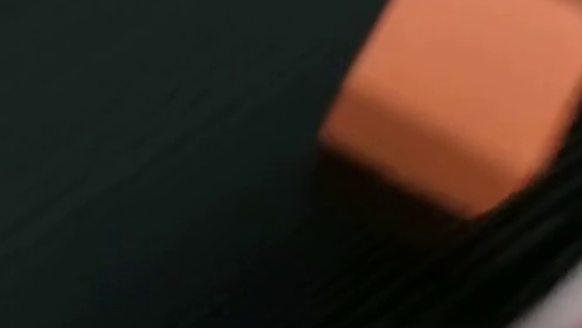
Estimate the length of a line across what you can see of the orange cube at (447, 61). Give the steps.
True size ≈ 4.4 cm
Endpoints: (376, 23), (566, 126)
Size in pixels = √((566 - 376)² + (126 - 23)²) = 216 px
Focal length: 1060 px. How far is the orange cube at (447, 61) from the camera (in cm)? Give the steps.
Distance from the camera = focal length × true size / size in pixels = 1060 × 4.4 / 216 = 21.6 cm
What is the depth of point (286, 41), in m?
0.261
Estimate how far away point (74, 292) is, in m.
0.239
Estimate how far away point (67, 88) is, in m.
0.256
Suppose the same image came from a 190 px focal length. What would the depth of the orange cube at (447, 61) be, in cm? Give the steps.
Distance from the camera = focal length × true size / size in pixels = 190 × 4.4 / 216 = 3.9 cm
